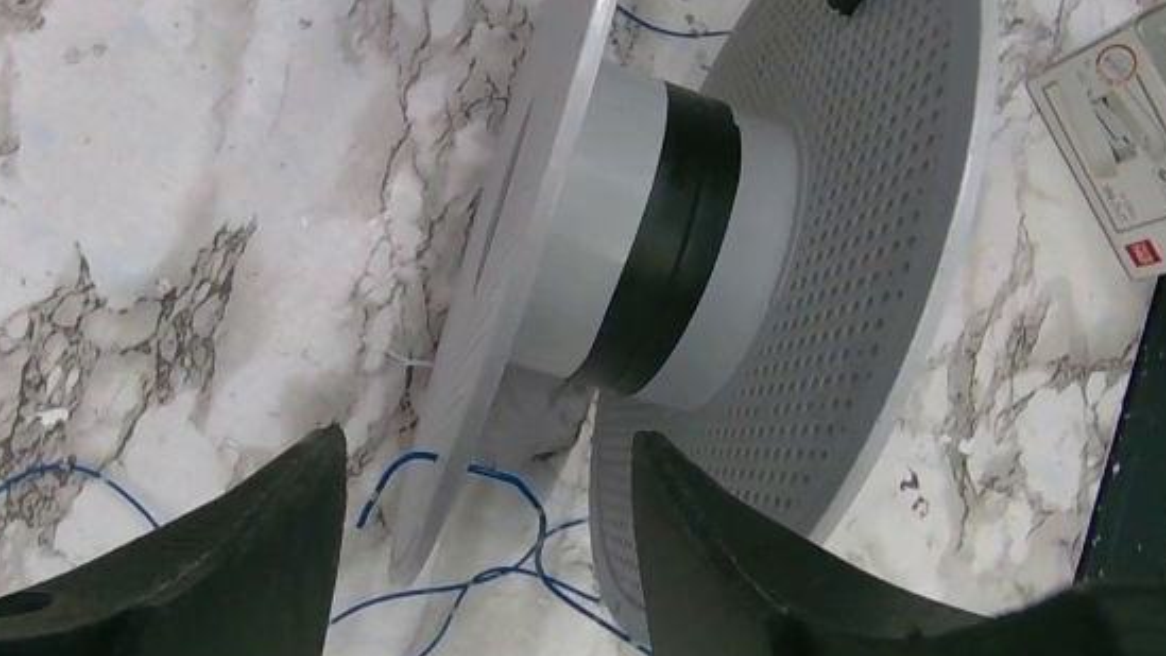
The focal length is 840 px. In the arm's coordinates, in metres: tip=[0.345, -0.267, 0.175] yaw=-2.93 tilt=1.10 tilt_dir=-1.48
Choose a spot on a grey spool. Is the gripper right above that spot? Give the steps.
Grey spool: pixel (691, 251)
Spot straight below the gripper: (403, 488)
Offset right in the picture ≈ 0.047 m
Offset up in the picture ≈ 0.045 m
Picture right, in the arm's axes = (cos(yaw), sin(yaw)) = (cos(-2.93), sin(-2.93)) = (-0.978, -0.210)
Picture up, in the arm's axes = (-sin(yaw), cos(yaw)) = (0.210, -0.978)
Move = offset right × picture right + offset up × picture up = 0.047 × (-0.978, -0.210) + 0.045 × (0.210, -0.978) = (-0.037, -0.054) m
Goal = tip + move = (0.345, -0.267) + (-0.037, -0.054) = (0.308, -0.321) m
Distance to move = √((-0.037)² + (-0.054)²) = 0.065 m
Lined up (within 0.02 m)? 0.065 ≥ 0.02, so no
